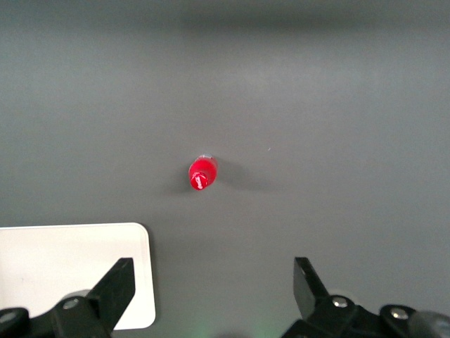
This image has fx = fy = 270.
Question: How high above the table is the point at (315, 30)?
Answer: About 0.0cm.

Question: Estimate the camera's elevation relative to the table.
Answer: About 60.7cm.

